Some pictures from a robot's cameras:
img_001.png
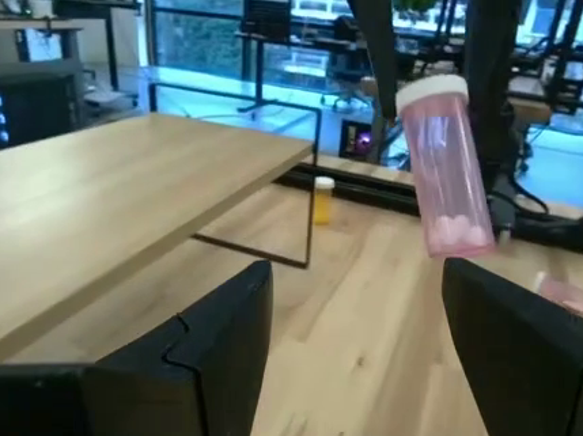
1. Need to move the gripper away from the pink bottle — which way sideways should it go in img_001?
Left.
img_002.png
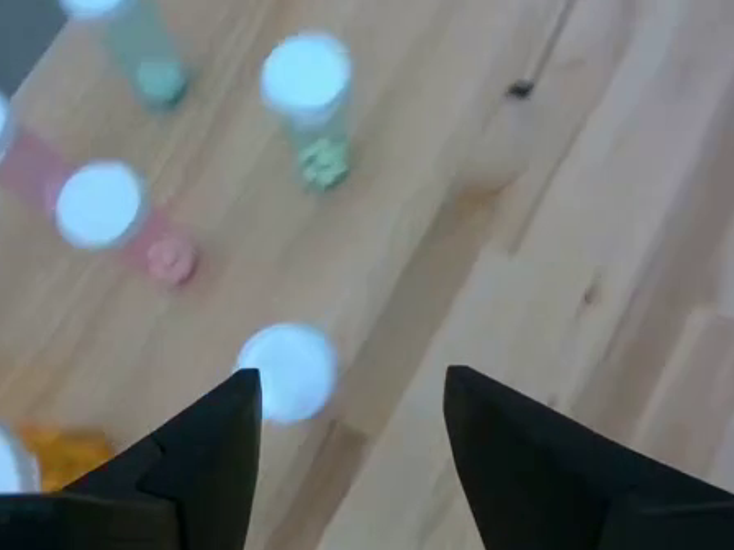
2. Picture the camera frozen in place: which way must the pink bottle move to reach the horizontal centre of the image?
Right.
